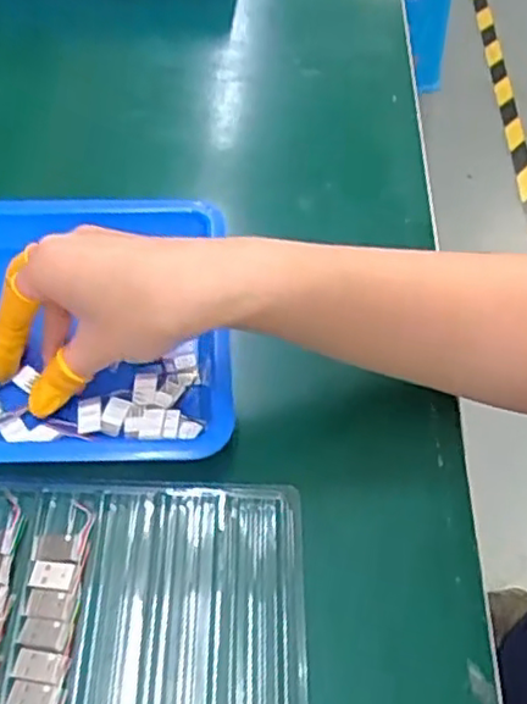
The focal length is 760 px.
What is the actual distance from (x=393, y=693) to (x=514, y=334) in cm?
16.3

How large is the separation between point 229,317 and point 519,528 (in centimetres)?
96.3

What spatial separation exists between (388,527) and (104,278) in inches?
6.78

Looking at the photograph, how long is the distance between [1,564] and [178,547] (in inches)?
3.04

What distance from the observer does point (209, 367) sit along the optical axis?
0.389 meters

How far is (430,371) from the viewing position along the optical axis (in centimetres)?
36.2

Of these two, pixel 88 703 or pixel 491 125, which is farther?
pixel 491 125

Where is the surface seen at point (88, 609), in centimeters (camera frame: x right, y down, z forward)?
(-7.4, 10.9, 31.8)

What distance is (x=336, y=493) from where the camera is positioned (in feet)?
1.196

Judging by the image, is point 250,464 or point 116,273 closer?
point 116,273

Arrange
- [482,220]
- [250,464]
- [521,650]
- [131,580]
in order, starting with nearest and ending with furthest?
1. [131,580]
2. [250,464]
3. [521,650]
4. [482,220]

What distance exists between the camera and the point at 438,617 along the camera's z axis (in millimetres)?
333

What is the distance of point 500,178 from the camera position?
69.76 inches

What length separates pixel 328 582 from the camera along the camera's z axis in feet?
1.111

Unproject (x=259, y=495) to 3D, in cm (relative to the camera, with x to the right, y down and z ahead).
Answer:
(-0.2, 6.7, 35.3)

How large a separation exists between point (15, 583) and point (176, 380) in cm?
12.6

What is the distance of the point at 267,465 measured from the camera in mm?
368

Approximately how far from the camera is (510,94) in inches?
74.27

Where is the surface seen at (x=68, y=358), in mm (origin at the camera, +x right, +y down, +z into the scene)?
(-91, 3, 349)

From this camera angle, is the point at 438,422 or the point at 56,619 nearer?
the point at 56,619

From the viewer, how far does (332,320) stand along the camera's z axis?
1.104 feet

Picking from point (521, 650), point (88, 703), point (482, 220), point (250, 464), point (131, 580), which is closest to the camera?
point (88, 703)

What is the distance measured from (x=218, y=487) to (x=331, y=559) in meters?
0.060
